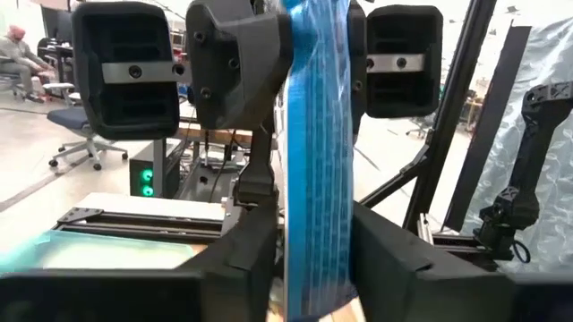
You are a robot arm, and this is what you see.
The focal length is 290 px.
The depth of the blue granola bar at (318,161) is 82 millimeters.
